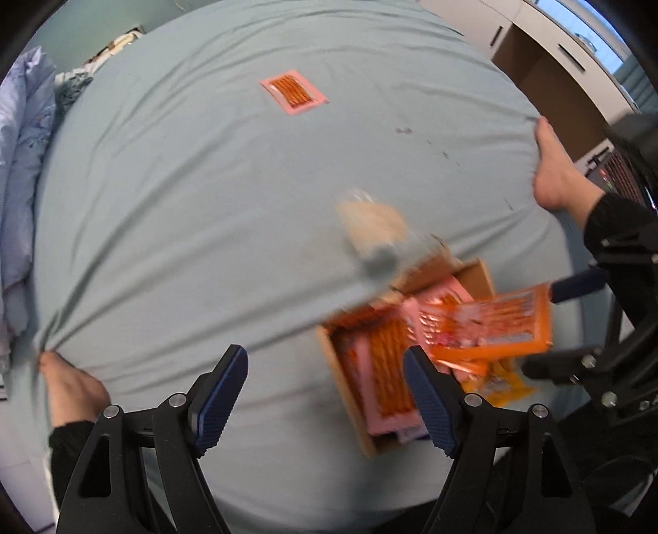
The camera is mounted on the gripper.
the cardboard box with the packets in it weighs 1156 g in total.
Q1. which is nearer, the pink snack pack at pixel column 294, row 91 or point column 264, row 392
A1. point column 264, row 392

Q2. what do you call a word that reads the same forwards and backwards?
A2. it's called a palindrome.

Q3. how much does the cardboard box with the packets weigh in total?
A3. 1156 g

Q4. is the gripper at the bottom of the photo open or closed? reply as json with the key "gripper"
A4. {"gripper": "open"}

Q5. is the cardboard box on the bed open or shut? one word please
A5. open

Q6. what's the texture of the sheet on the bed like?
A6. it's a plain fabric with lots of wrinkles and creases running across it.

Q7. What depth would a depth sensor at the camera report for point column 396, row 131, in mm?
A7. 299 mm

